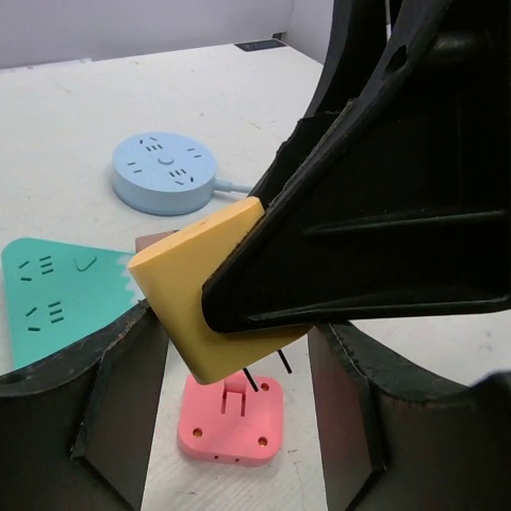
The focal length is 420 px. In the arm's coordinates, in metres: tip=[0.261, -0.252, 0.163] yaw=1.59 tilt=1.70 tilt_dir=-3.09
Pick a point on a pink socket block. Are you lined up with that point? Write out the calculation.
Pink socket block: pixel (230, 423)
Going straight down, the gripper lands at: (196, 454)
Error right in the image: about 0.018 m
Error up in the image: about 0.020 m
Image right, in the arm's axes = (cos(yaw), sin(yaw)) = (cos(1.59), sin(1.59)) = (-0.019, 1.000)
Image up, in the arm's axes = (-sin(yaw), cos(yaw)) = (-1.000, -0.019)
Move = error right * image right + error up * image up = 0.018 * (-0.019, 1.000) + 0.020 * (-1.000, -0.019) = (-0.020, 0.018) m
Goal = tip + move = (0.261, -0.252) + (-0.020, 0.018) = (0.241, -0.234) m
Distance to move = sqrt((-0.020)^2 + 0.018^2) = 0.027 m
Lined up (within 0.02 m)? 0.027 >= 0.02, so no
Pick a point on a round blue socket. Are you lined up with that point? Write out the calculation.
Round blue socket: pixel (163, 170)
Going straight down, the gripper lands at: (196, 454)
Error right in the image: about -0.061 m
Error up in the image: about 0.246 m
Image right, in the arm's axes = (cos(yaw), sin(yaw)) = (cos(1.59), sin(1.59)) = (-0.019, 1.000)
Image up, in the arm's axes = (-sin(yaw), cos(yaw)) = (-1.000, -0.019)
Move = error right * image right + error up * image up = -0.061 * (-0.019, 1.000) + 0.246 * (-1.000, -0.019) = (-0.245, -0.066) m
Goal = tip + move = (0.261, -0.252) + (-0.245, -0.066) = (0.016, -0.318) m
Distance to move = sqrt((-0.245)^2 + (-0.066)^2) = 0.254 m
Lined up (within 0.02 m)? 0.254 >= 0.02, so no
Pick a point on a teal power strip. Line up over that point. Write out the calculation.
Teal power strip: pixel (66, 290)
Going straight down, the gripper lands at: (196, 454)
Error right in the image: about -0.098 m
Error up in the image: about 0.087 m
Image right, in the arm's axes = (cos(yaw), sin(yaw)) = (cos(1.59), sin(1.59)) = (-0.019, 1.000)
Image up, in the arm's axes = (-sin(yaw), cos(yaw)) = (-1.000, -0.019)
Move = error right * image right + error up * image up = -0.098 * (-0.019, 1.000) + 0.087 * (-1.000, -0.019) = (-0.085, -0.100) m
Goal = tip + move = (0.261, -0.252) + (-0.085, -0.100) = (0.176, -0.352) m
Distance to move = sqrt((-0.085)^2 + (-0.100)^2) = 0.131 m
Lined up before the move (within 0.02 m)? 0.131 >= 0.02, so no
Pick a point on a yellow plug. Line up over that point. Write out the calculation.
Yellow plug: pixel (170, 270)
Going straight down, the gripper lands at: (196, 454)
Error right in the image: about -0.024 m
Error up in the image: about -0.016 m, after correcting for the viewing angle (in raw pixels, the point is above the landing spot)
Image right, in the arm's axes = (cos(yaw), sin(yaw)) = (cos(1.59), sin(1.59)) = (-0.019, 1.000)
Image up, in the arm's axes = (-sin(yaw), cos(yaw)) = (-1.000, -0.019)
Move = error right * image right + error up * image up = -0.024 * (-0.019, 1.000) + (-0.016) * (-1.000, -0.019) = (0.016, -0.024) m
Goal = tip + move = (0.261, -0.252) + (0.016, -0.024) = (0.277, -0.276) m
Distance to move = sqrt(0.016^2 + (-0.024)^2) = 0.029 m
Lined up before the move (within 0.02 m)? 0.029 >= 0.02, so no
